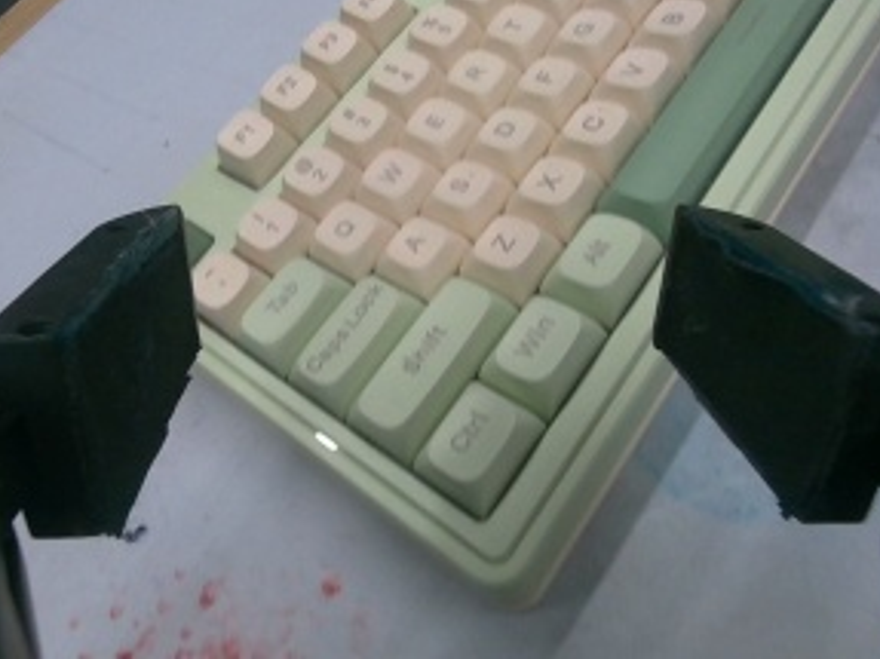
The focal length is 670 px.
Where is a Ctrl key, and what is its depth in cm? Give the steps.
Position in the image: (470, 458)
Endpoints: (447, 494), (509, 402)
Size in the image = √((509 − 447)² + (494 − 402)²) = 111 px
Real size ≈ 2.1 cm
Distance = focal length × real size ÷ size in the image = 670 × 2.1 ÷ 111 = 12.7 cm
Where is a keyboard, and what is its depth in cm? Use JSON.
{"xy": [571, 78], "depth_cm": 16.7}
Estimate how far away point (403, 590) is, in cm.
14.6
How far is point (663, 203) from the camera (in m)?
0.142
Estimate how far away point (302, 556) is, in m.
0.158
